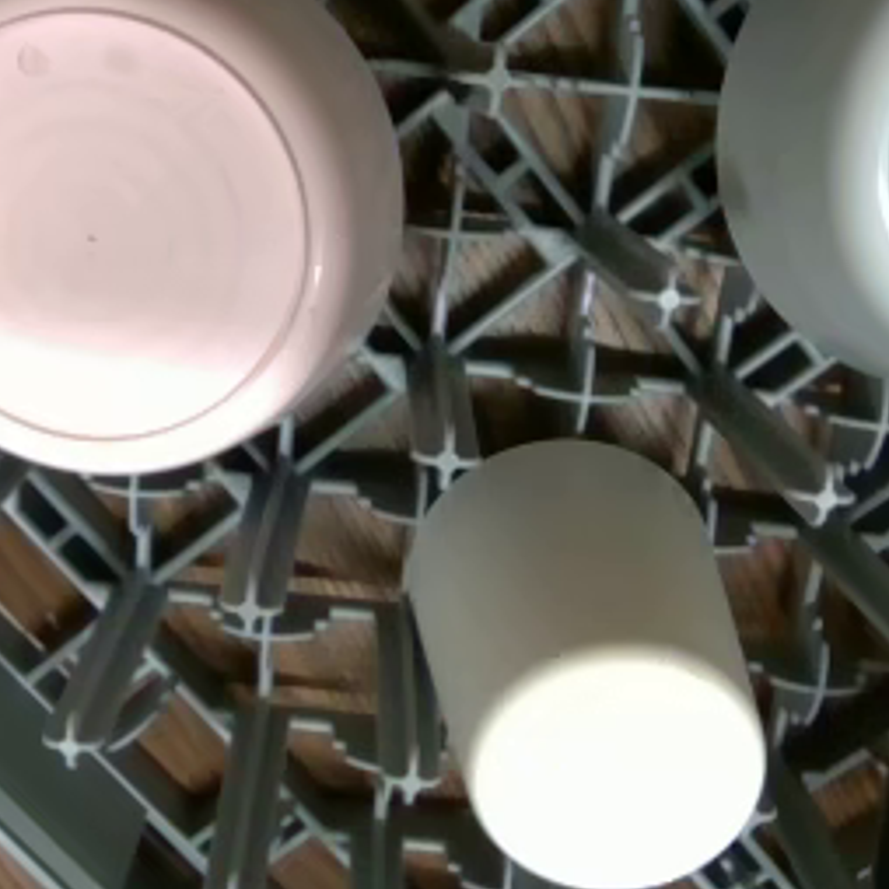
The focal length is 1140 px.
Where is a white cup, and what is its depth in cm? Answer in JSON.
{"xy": [572, 617], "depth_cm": 21.6}
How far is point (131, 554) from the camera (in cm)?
31.9
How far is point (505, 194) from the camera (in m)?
0.284
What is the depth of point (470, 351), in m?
0.299
